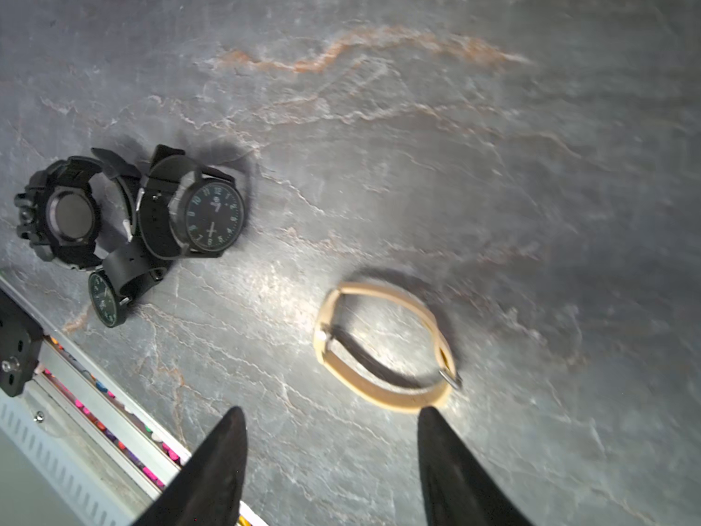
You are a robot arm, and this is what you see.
lateral correction for the beige watch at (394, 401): right
camera range to the beige watch: 17.0 cm
